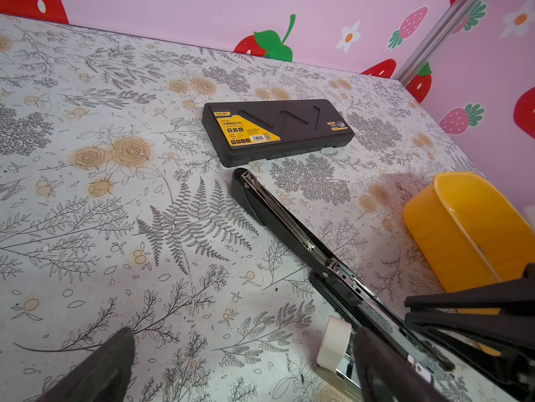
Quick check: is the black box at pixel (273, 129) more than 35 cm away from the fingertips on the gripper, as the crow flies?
no
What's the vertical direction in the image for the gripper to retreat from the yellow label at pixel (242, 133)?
down
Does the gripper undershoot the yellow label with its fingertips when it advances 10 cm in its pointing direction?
yes
